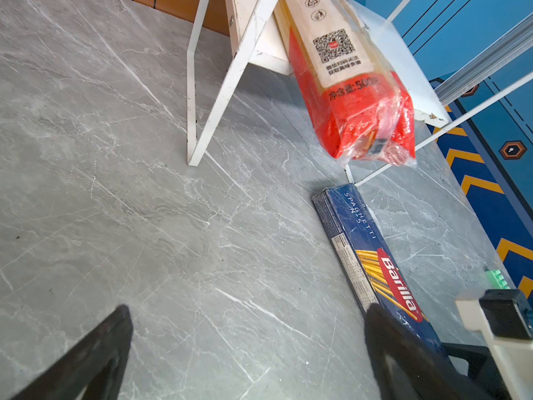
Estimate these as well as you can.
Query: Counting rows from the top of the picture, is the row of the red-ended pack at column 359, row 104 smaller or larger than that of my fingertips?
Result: smaller
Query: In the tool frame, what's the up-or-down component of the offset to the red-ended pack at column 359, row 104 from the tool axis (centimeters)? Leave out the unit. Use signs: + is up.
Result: 6.1
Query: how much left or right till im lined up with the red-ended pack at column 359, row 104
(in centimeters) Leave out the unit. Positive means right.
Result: 7.0
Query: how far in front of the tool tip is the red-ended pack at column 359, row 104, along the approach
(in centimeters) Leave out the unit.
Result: 9.1
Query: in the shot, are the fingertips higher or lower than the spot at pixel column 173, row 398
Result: higher
